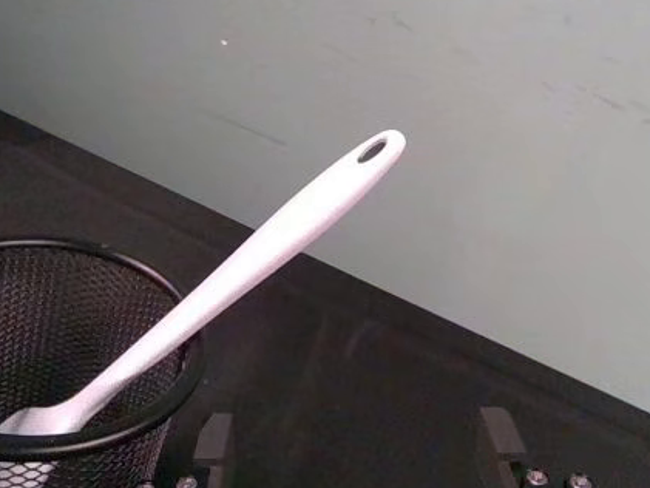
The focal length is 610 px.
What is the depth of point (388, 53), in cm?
67.8
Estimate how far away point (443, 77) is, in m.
0.668
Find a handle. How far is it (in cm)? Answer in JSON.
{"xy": [326, 198], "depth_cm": 17.7}
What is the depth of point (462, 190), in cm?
70.7
